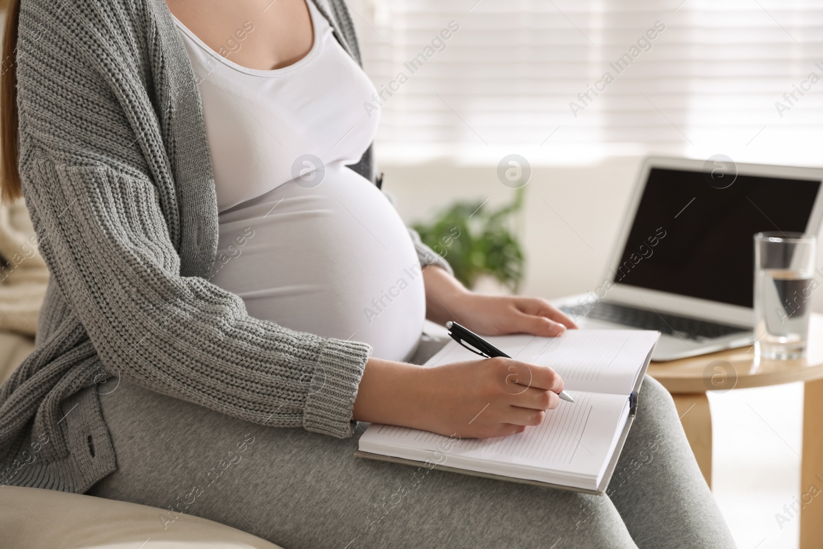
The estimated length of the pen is 5 inches.
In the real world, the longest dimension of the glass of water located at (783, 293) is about 5 inches.
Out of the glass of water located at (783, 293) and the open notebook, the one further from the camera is the glass of water.
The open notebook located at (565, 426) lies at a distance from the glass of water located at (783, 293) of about 18 inches.
